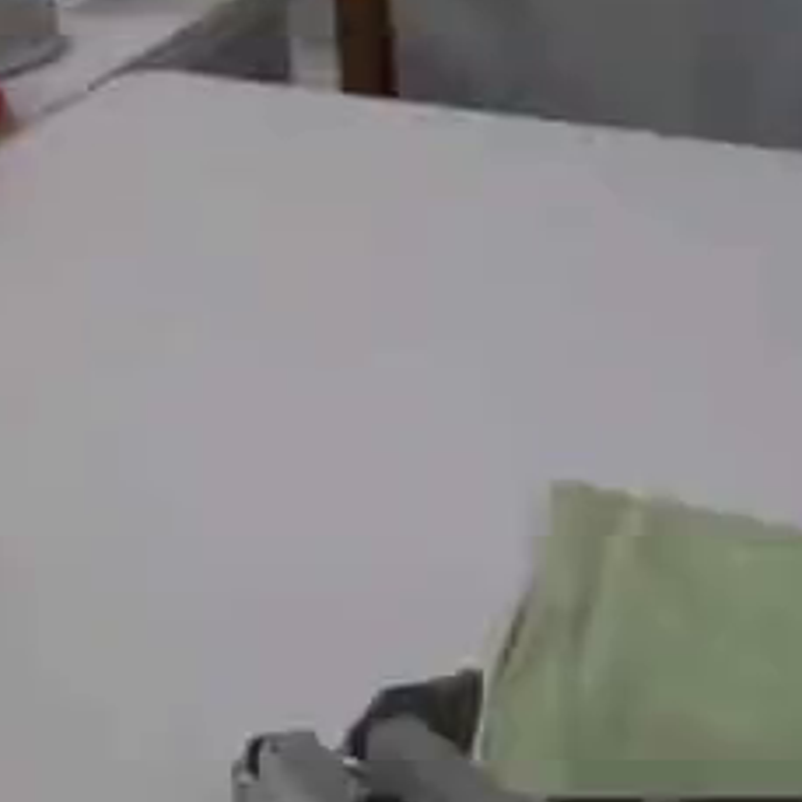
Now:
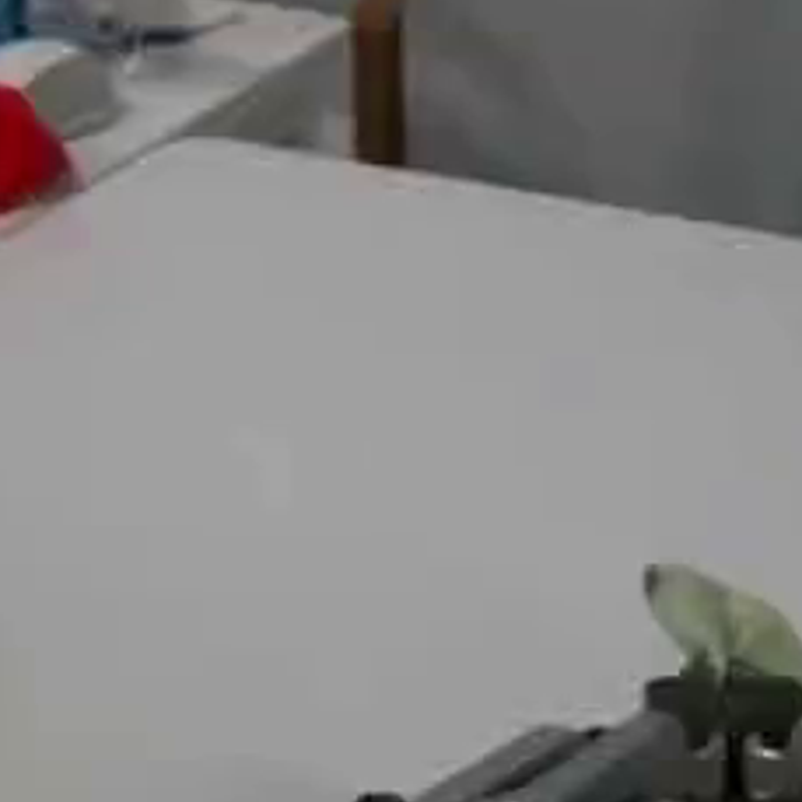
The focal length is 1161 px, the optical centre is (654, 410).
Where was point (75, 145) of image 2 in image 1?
[10, 84]
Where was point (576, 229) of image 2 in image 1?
[561, 152]
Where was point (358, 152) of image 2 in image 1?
[341, 83]
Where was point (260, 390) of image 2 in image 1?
[204, 347]
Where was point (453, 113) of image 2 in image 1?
[441, 38]
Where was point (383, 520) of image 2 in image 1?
[339, 490]
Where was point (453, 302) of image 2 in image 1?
[423, 239]
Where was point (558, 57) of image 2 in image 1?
out of view
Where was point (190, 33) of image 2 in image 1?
out of view
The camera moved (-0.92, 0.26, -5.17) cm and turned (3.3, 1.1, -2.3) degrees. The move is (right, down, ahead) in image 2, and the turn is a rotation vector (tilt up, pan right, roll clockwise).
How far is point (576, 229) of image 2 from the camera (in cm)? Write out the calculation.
In image 1: (561, 152)
Lens distortion: small
With the camera's turn undone = (561, 152) rotated by (-3.3, -1.1, 2.3) degrees = (549, 217)
Parallax in x = 549 − 576 = -27 px
Pixels from centre = 549 − 654 = -105 px
Depth = (focal length × move right − pixels from centre × move ahead) / parallax = (1161 × (-0.92) − (-105) × (-5.17)) / (-27) = (-1068.12 − 542.85) / (-27) = -1610.97 / (-27) = 59.7 cm
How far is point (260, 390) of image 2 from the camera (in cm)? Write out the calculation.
In image 1: (204, 347)
Lens distortion: small
With the camera's turn undone = (204, 347) rotated by (-3.3, -1.1, 2.3) degrees = (181, 395)
Parallax in x = 181 − 260 = -79 px
Pixels from centre = 181 − 654 = -473 px
Depth = (focal length × move right − pixels from centre × move ahead) / parallax = (1161 × (-0.92) − (-473) × (-5.17)) / (-79) = (-1068.12 − 2445.41) / (-79) = -3513.53 / (-79) = 44.5 cm
